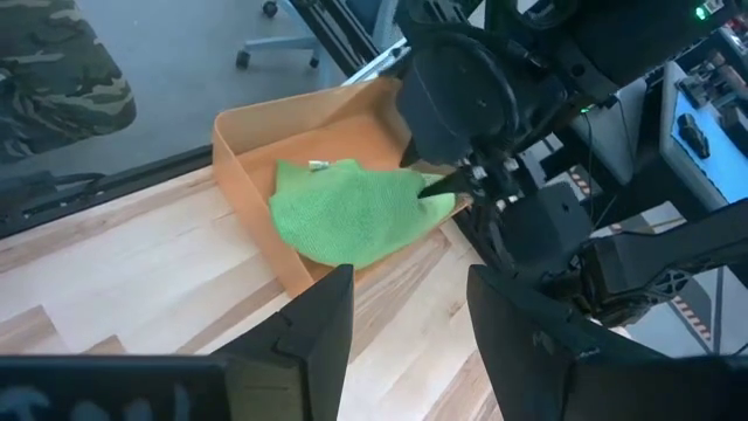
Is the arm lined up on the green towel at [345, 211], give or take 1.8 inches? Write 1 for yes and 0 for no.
0
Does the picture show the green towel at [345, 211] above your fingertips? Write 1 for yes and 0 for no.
1.
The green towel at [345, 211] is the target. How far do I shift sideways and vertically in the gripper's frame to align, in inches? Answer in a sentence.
The sideways and vertical offset from the gripper's axis to the green towel at [345, 211] is 1.4 inches left and 1.9 inches down.
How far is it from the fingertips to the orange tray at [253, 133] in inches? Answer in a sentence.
The distance separating the orange tray from the fingertips is 12.3 inches.
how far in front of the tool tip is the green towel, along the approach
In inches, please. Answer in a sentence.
Only counting the approach direction, the green towel is forward of the fingertip plane by 7.2 inches.
